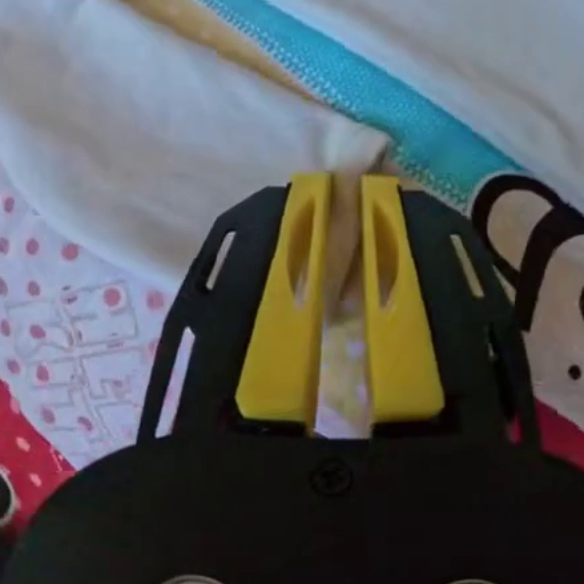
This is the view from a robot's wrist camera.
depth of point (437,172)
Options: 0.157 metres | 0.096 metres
0.157 metres
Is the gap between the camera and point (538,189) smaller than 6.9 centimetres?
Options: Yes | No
No
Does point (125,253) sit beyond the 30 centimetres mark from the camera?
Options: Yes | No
No
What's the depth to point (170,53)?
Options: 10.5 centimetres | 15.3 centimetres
15.3 centimetres
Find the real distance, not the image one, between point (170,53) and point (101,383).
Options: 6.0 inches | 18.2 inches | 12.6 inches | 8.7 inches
6.0 inches
